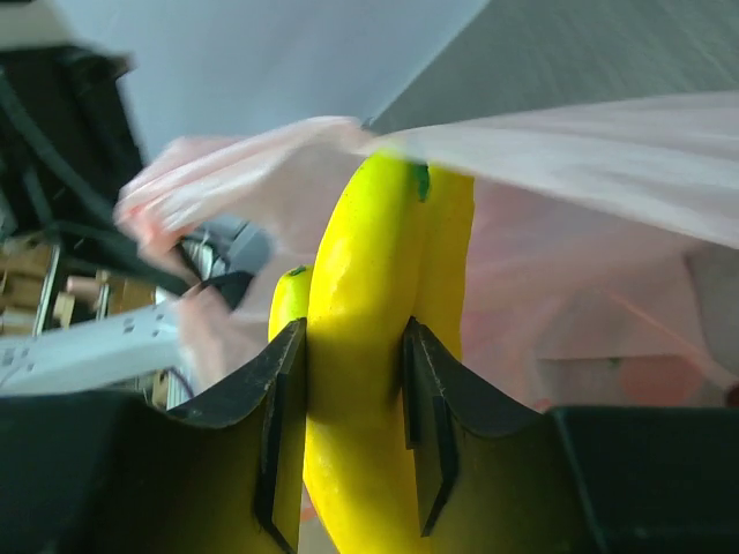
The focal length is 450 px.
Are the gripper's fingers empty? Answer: No, they're holding bananas.
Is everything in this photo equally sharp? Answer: No, the fruit in the middle is fairly clear while the bag and background are blurry.
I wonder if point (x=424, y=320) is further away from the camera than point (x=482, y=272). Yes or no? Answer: No.
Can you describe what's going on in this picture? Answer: A dark two-fingered gripper is holding yellow bananas with green tips at the mouth of a thin, pale pinkish plastic bag. Some blurry reddish shapes show near the bag on the right, and the background on the left holds dark equipment and a cluttered area that is out of focus.
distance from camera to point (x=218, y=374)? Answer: Roughly 213 mm.
